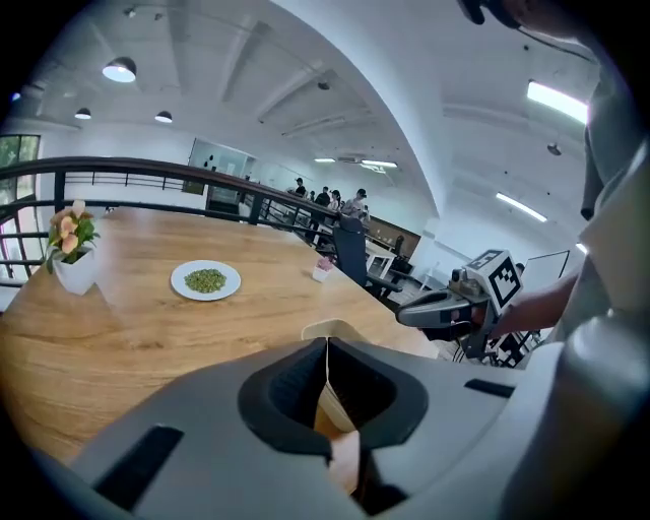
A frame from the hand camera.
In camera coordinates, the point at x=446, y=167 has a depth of 2.610 meters.
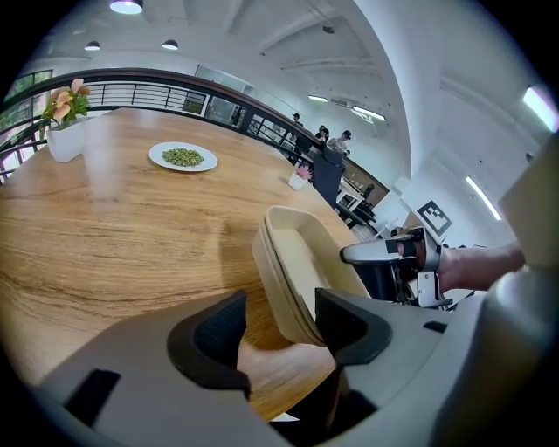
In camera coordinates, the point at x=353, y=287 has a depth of 0.139 meters.
